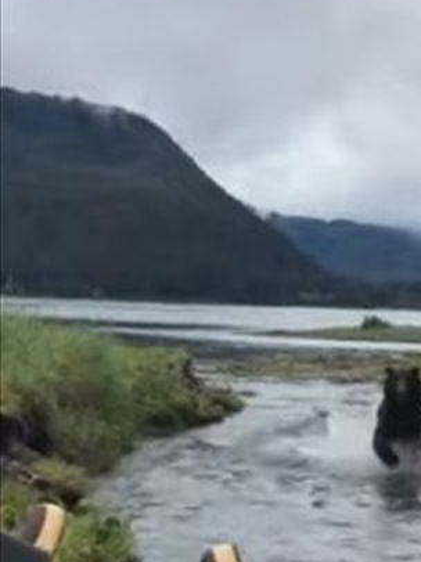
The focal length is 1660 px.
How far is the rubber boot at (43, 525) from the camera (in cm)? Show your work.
Endpoints: (60, 505), (36, 549)
Real size ≈ 15.1 cm
Size in pixels = √((60 − 36)² + (549 − 505)²) = 50 px
Distance = focal length × real size ÷ size in pixels = 1660 × 15.1 ÷ 50 = 501.3 cm
